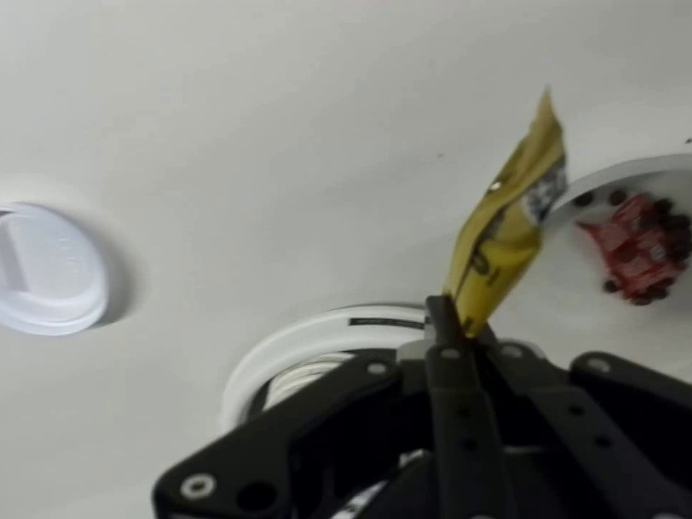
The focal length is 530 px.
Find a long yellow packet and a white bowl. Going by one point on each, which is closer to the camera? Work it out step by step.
Long yellow packet: at (497, 246), depth ≈ 13.5 cm
White bowl: at (690, 334), depth ≈ 33.7 cm
Compare the depths: 13.5 < 33.7
Closer: long yellow packet
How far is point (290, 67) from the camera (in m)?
0.25
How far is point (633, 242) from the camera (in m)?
0.28
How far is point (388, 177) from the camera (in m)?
0.28
